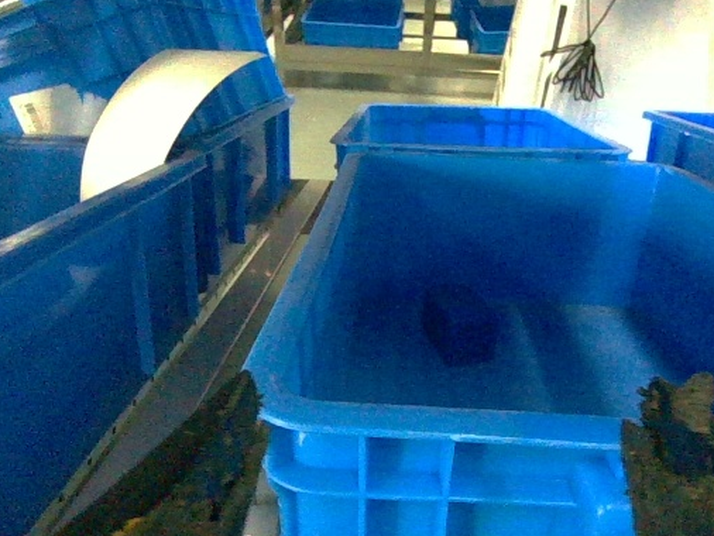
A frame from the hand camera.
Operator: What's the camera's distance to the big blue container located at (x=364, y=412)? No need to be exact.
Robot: 0.17 m.
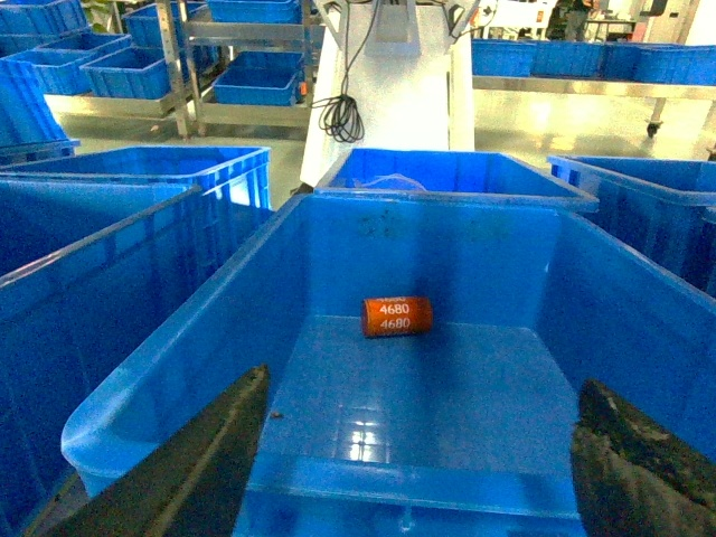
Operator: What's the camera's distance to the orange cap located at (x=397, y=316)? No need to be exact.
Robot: 0.53 m.
